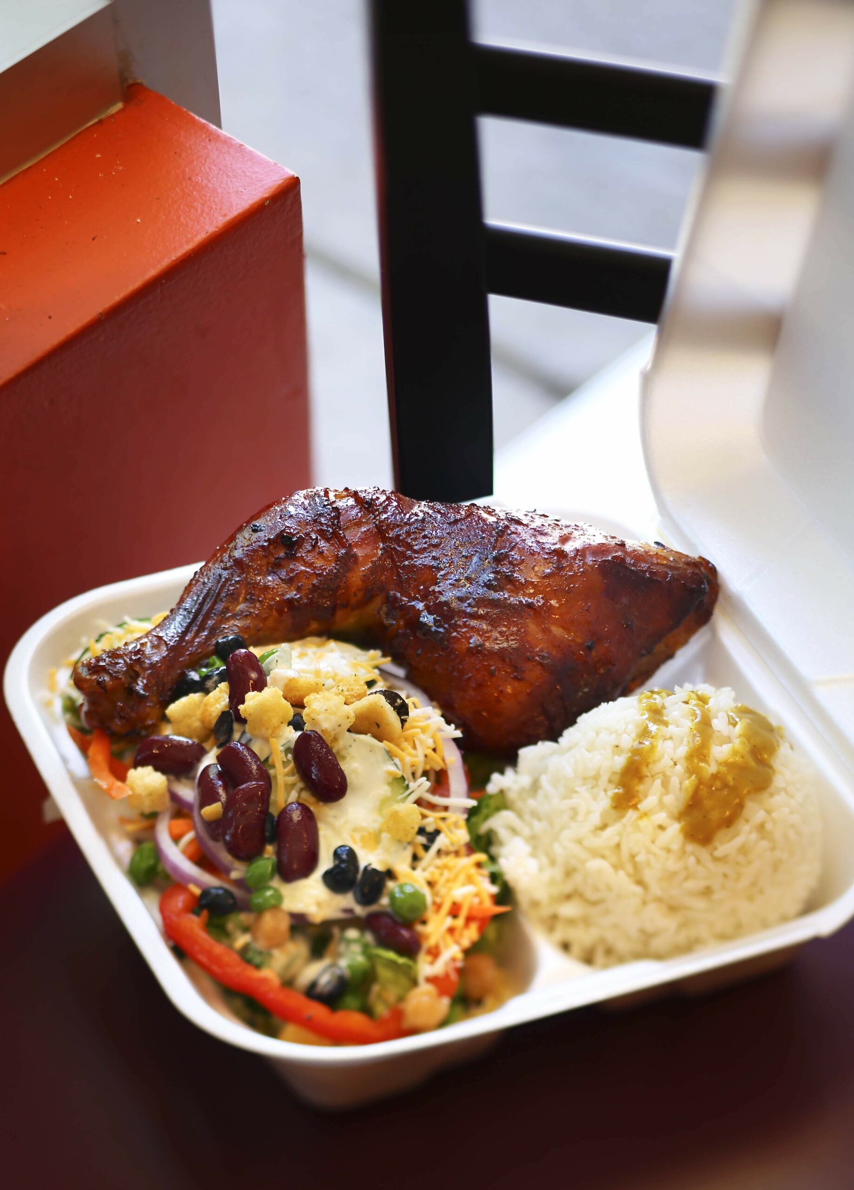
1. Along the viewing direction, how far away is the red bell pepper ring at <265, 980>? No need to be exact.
42 cm.
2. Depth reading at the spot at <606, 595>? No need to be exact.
48 cm.
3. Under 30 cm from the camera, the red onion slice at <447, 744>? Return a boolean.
False
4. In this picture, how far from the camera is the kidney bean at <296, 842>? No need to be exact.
42 cm.
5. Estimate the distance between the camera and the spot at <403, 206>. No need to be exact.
43 cm.
